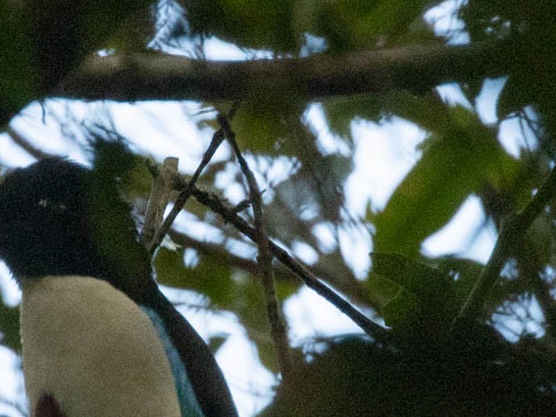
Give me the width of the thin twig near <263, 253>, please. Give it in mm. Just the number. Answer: 5
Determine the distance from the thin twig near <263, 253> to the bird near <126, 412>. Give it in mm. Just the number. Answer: 70
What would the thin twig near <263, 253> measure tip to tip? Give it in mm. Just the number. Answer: 87
